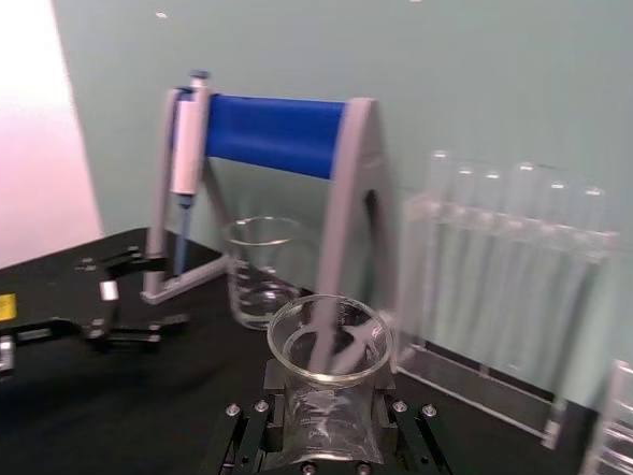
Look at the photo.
Which would the camera see as farther away: the surface at (140, 59) or the surface at (436, 402)?
Answer: the surface at (140, 59)
Range to the surface at (157, 84)? No need to be exact.
Answer: 27 inches
please estimate depth for the surface at (376, 296)
No need to be exact.
Answer: 21 inches
